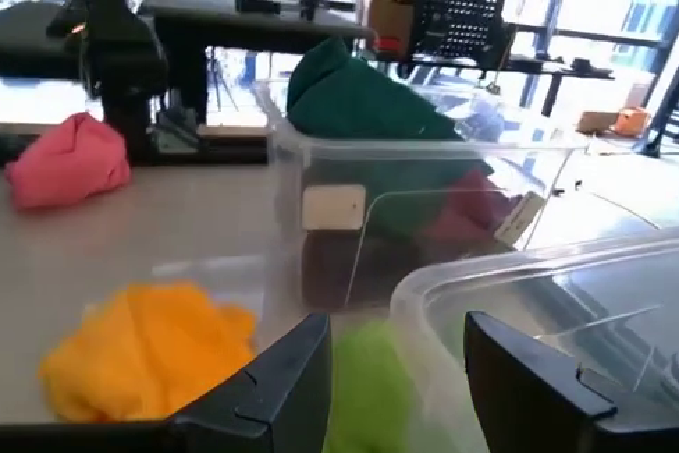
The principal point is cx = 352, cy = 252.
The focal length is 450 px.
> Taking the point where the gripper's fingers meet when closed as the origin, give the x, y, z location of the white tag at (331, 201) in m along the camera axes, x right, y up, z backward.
-0.028, 0.056, -0.219
